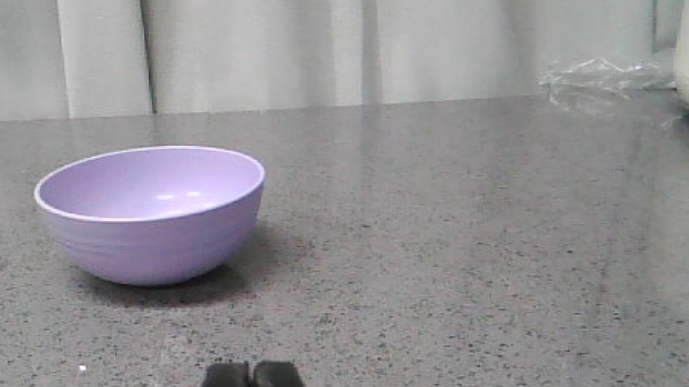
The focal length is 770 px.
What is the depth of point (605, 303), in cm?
40.4
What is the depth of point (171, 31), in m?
0.84
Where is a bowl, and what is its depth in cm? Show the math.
Location: (115, 229)
Opposite edges: (43, 215), (255, 215)
Apparent size = 255 - 43 = 212 px
Actual size ~ 11.3 cm
Distance from the camera = focal length * actual size / apparent size = 770 * 11.3 / 212 = 41.0 cm
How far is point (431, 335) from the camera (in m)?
0.38
